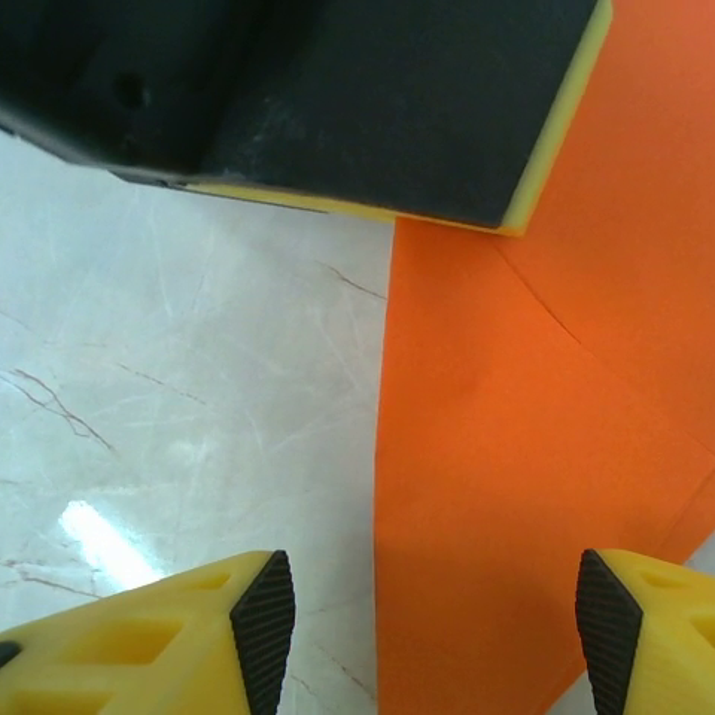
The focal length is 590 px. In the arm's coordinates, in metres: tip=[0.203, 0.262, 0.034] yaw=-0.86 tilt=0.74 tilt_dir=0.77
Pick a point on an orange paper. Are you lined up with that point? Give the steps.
Orange paper: at (575, 368)
Where the gripper would land if it went straight down: (440, 569)
Gap right in the image ≈ 0.029 m
Gap up in the image ≈ 0.040 m
Image right, in the arm's axes = (cos(yaw), sin(yaw)) = (cos(-0.86), sin(-0.86)) = (0.652, -0.758)
Image up, in the arm's axes = (-sin(yaw), cos(yaw)) = (0.758, 0.652)
Move = gap right * image right + gap up * image up = 0.029 * (0.652, -0.758) + 0.040 * (0.758, 0.652) = (0.049, 0.004) m
New position = tip + move = (0.203, 0.262) + (0.049, 0.004) = (0.252, 0.266) m
Distance to move = sqrt(0.049^2 + 0.004^2) = 0.049 m
Lined up (within 0.02 m)? 0.049 >= 0.02, so no
